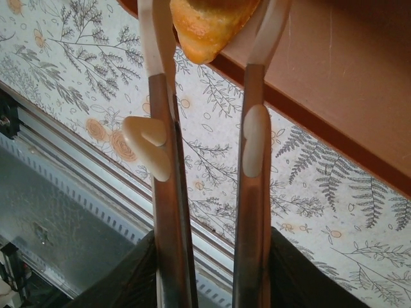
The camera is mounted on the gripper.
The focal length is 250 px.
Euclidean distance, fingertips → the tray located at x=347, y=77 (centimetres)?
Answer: 13.1 centimetres
